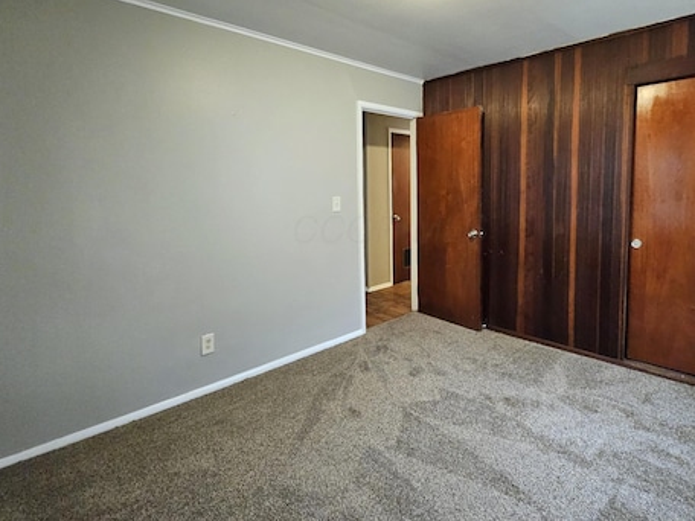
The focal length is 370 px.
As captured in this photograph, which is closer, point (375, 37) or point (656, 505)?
point (656, 505)

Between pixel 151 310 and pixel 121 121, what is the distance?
1.08 m

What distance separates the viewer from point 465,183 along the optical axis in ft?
10.6

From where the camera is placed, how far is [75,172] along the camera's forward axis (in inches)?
80.9

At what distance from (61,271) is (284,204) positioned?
1.31 meters

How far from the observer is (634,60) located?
2.25 meters

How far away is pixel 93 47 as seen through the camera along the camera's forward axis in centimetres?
201

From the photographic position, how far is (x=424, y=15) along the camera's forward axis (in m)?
2.13

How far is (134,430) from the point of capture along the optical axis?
2298 millimetres

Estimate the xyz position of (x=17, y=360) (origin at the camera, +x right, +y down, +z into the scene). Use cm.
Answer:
(-156, 46, 205)

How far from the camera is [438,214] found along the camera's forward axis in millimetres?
3565

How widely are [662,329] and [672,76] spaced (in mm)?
1727

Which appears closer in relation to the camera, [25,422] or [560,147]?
[25,422]

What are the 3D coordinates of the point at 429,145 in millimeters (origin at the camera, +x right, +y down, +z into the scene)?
(829, -1155, 3522)

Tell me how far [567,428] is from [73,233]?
2.81m

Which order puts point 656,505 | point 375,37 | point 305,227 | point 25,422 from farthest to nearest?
point 305,227
point 375,37
point 25,422
point 656,505

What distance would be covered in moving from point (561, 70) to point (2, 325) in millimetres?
3775

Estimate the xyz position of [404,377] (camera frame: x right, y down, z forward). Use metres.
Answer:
(0.42, 0.80, 2.64)

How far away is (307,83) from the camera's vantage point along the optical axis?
278 cm

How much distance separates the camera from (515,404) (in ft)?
7.30

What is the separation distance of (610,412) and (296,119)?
9.24 feet

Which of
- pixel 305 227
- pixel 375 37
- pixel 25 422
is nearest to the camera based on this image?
pixel 25 422

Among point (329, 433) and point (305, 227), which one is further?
point (305, 227)
